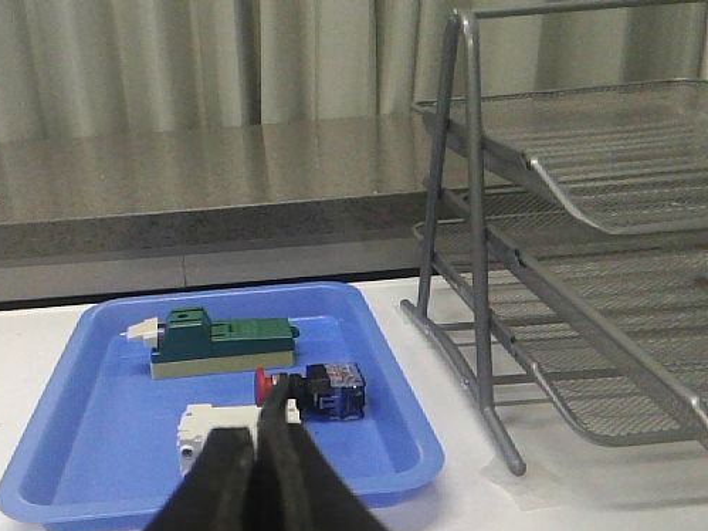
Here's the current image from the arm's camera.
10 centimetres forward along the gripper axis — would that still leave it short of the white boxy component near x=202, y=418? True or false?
True
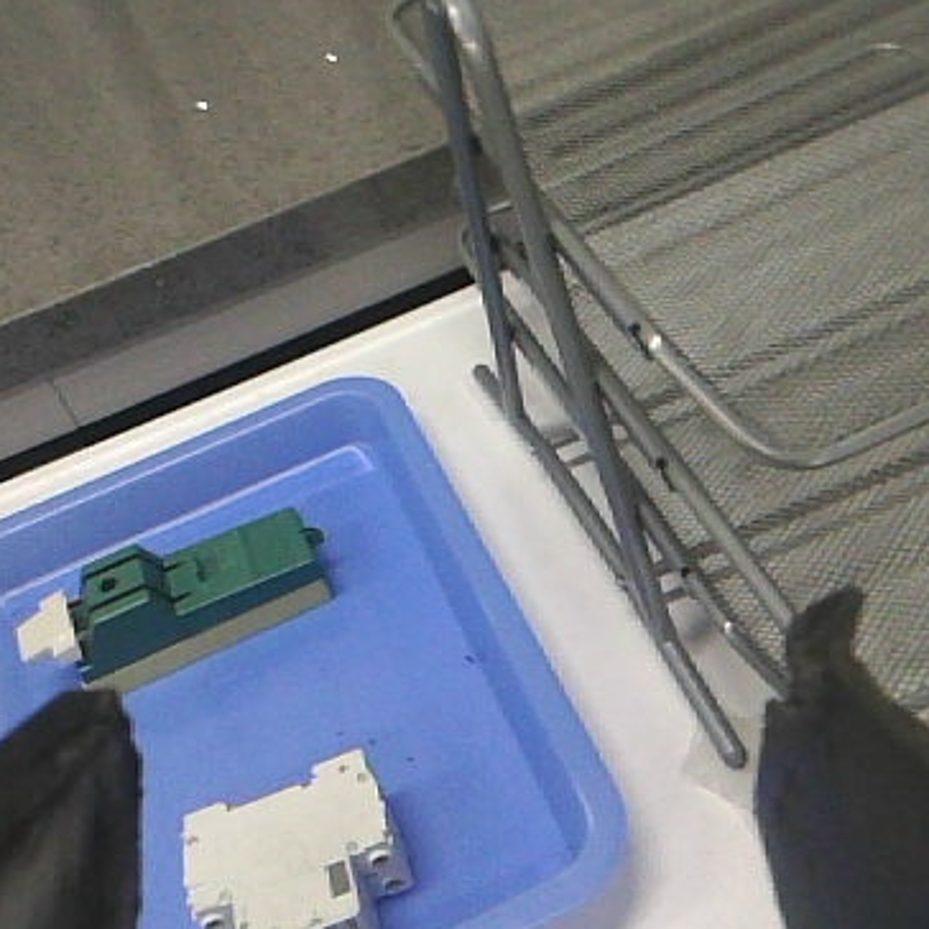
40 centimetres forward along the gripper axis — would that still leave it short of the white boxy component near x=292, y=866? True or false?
False
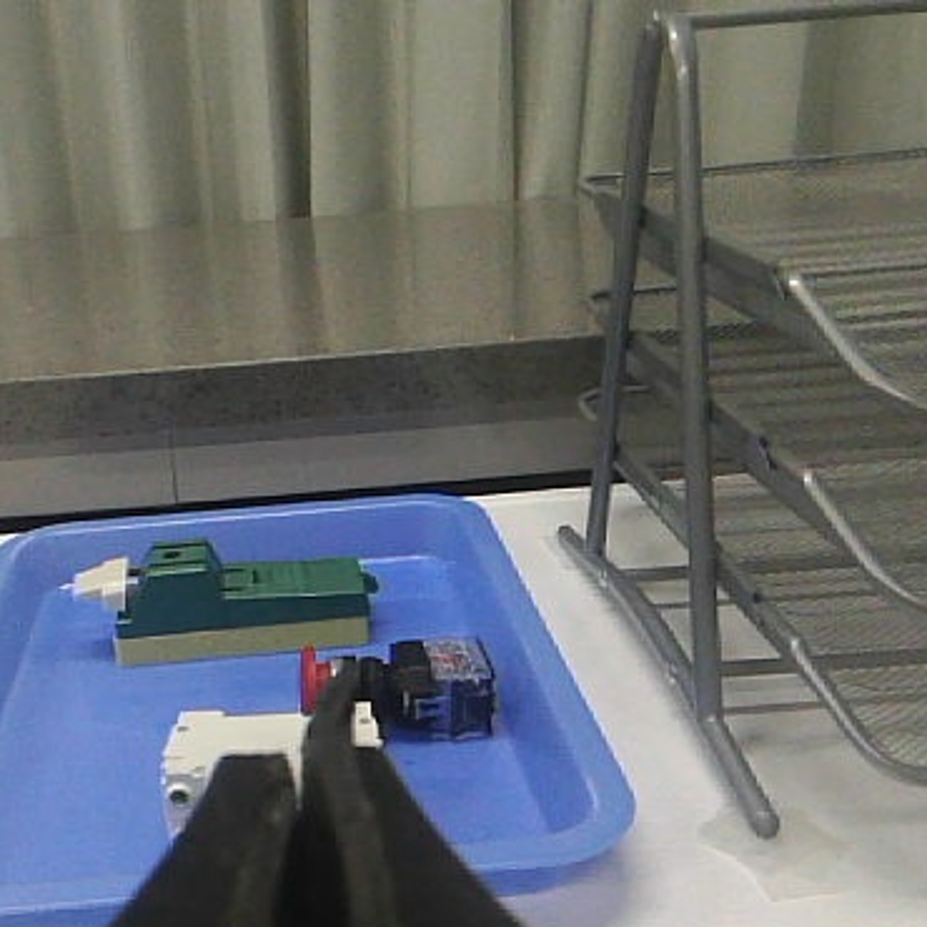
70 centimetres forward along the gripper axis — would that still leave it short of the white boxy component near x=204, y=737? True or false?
False
